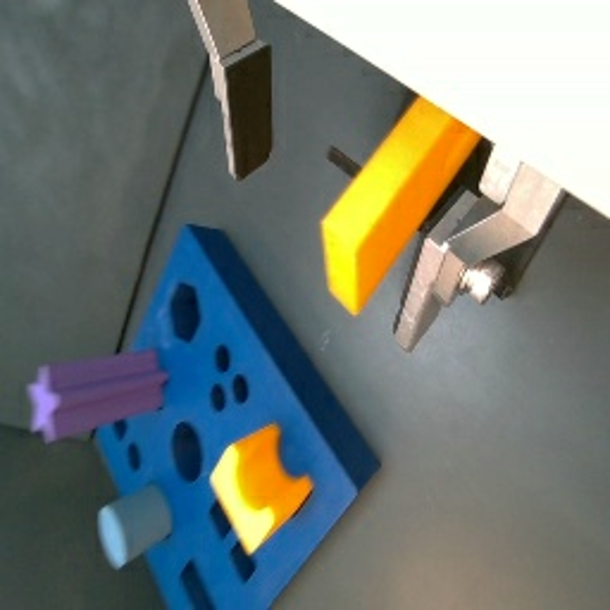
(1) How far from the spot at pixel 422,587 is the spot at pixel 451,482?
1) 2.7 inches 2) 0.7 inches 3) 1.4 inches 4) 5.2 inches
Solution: 1) 2.7 inches
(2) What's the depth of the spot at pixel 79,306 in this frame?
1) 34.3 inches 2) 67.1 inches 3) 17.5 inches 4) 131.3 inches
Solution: 3) 17.5 inches
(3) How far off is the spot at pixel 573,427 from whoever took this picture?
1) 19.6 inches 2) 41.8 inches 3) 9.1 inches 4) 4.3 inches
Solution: 3) 9.1 inches
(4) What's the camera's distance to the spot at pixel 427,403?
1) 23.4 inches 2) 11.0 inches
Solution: 2) 11.0 inches
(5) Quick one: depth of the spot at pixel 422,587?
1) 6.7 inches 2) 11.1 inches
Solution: 2) 11.1 inches
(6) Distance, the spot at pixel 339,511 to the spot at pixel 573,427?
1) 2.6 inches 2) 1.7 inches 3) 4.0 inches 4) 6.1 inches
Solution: 4) 6.1 inches
